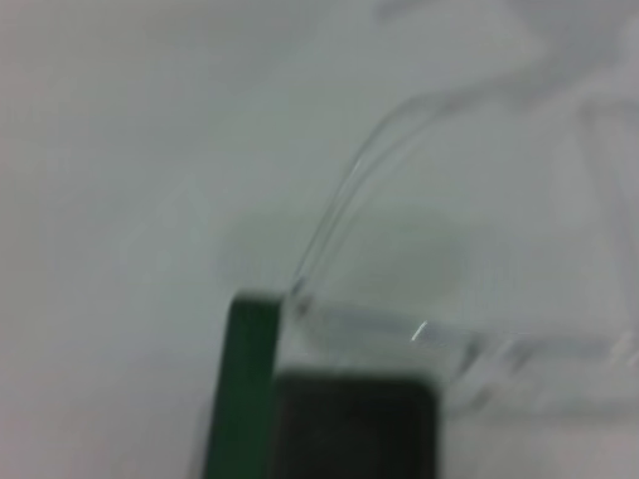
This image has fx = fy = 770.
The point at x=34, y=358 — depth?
It's about 33.9 centimetres away.
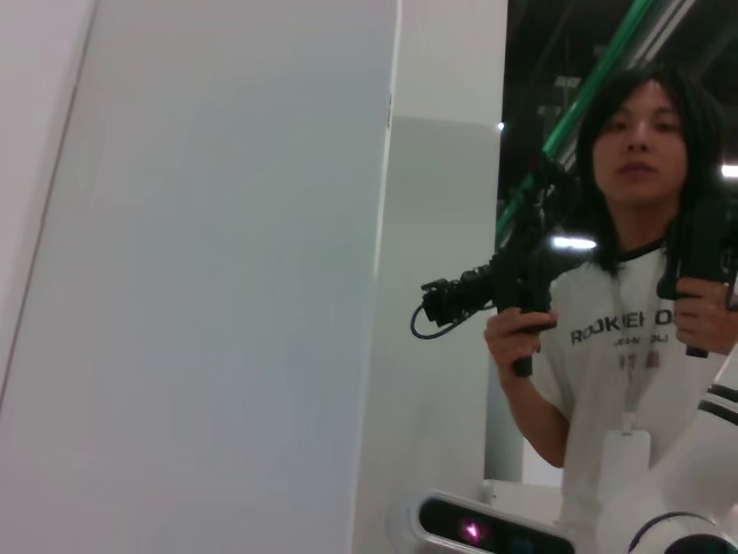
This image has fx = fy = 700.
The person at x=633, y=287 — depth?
It's about 104.7 centimetres away.
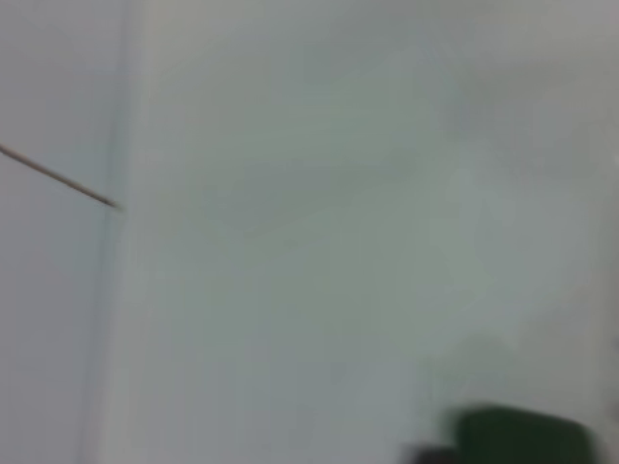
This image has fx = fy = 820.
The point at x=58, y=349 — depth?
It's about 42.6 centimetres away.
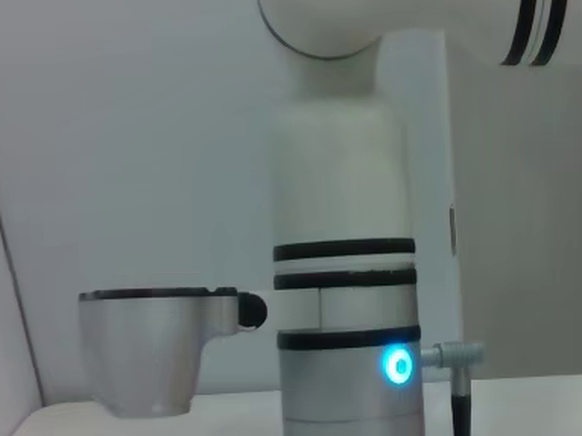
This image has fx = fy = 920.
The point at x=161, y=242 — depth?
It's about 81.3 centimetres away.
